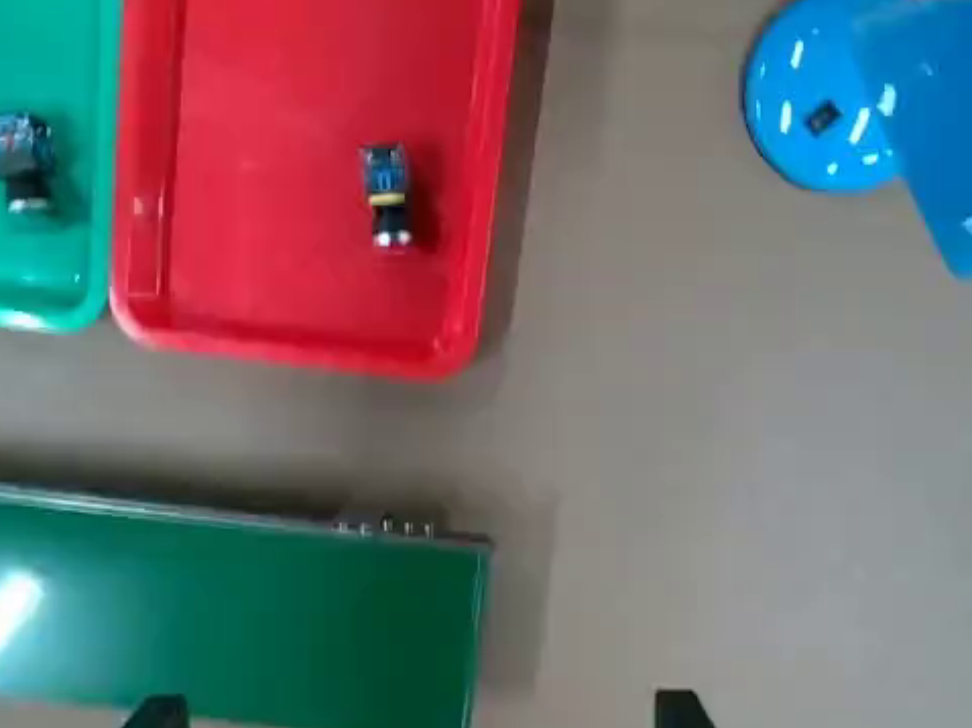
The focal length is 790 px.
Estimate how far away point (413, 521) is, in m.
0.61
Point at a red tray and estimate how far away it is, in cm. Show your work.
Position in the image: (287, 49)
Endpoints: (119, 131), (498, 155)
Size in the image = √((498 - 119)² + (155 - 131)²) = 380 px
Physical size ≈ 26.1 cm
Depth = focal length · physical size / size in the image = 790 · 26.1 / 380 = 54.3 cm
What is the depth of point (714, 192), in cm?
56.5
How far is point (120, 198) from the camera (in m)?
0.54
